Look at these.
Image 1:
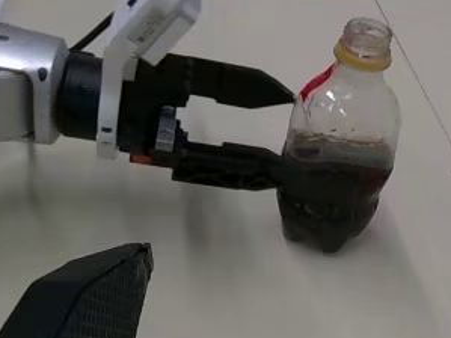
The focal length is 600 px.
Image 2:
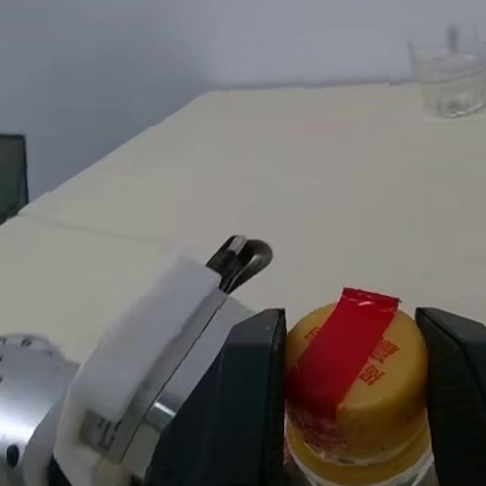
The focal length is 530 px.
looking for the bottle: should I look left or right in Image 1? right
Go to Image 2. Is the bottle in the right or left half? right
